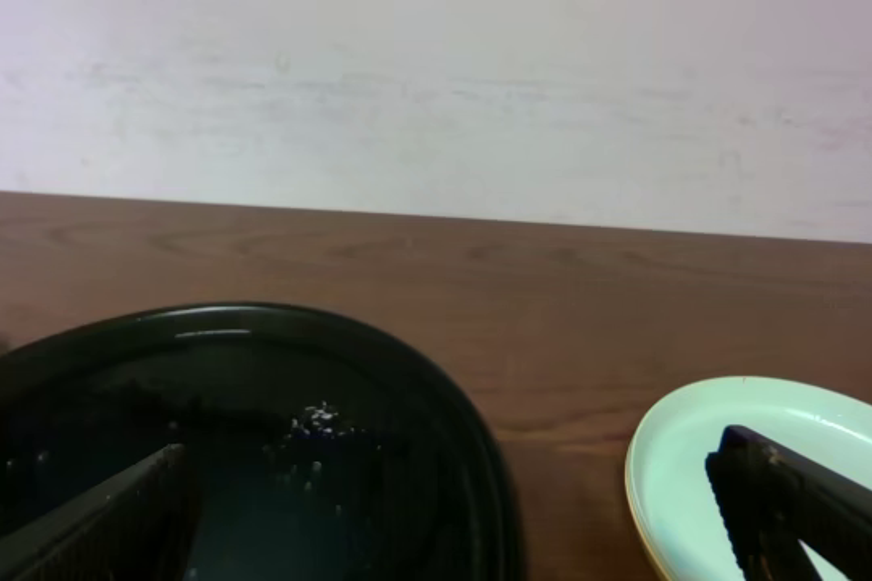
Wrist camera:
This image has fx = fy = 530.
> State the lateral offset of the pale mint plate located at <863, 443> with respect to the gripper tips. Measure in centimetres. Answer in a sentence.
The left/right displacement of the pale mint plate located at <863, 443> relative to the tool tip is 24.8 cm right.
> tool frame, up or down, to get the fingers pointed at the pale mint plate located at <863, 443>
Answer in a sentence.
To aim directly at the pale mint plate located at <863, 443>, the end effector must shift, in its own frame, down.
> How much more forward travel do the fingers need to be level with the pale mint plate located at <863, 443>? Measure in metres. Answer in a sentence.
The remaining forward travel before the fingers are even with the pale mint plate located at <863, 443> is 0.171 m.
